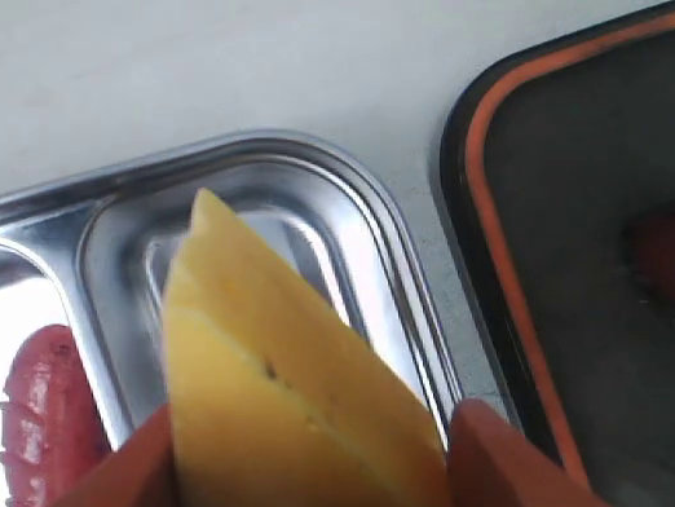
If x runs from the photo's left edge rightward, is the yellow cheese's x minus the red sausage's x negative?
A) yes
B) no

B) no

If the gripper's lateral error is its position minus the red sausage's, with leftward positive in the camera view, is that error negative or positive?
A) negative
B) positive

A) negative

